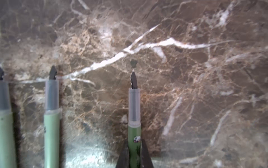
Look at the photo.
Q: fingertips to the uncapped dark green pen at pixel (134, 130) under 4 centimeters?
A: Yes
